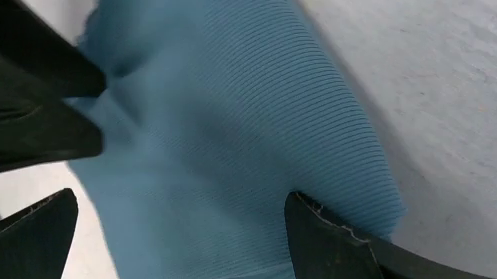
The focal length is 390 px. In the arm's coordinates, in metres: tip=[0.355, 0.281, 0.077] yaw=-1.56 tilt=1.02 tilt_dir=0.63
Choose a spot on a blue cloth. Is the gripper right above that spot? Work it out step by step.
Blue cloth: pixel (226, 112)
Spot straight below the gripper: (234, 189)
Offset right in the image ≈ -0.002 m
Offset up in the image ≈ 0.034 m
Image right, in the arm's axes = (cos(yaw), sin(yaw)) = (cos(-1.56), sin(-1.56)) = (0.011, -1.000)
Image up, in the arm's axes = (-sin(yaw), cos(yaw)) = (1.000, 0.011)
Move = offset right * image right + offset up * image up = -0.002 * (0.011, -1.000) + 0.034 * (1.000, 0.011) = (0.034, 0.002) m
New position = tip + move = (0.355, 0.281) + (0.034, 0.002) = (0.389, 0.283) m
Length of the move = sqrt(0.034^2 + 0.002^2) = 0.034 m
Lined up (within 0.02 m)? 0.034 >= 0.02, so no
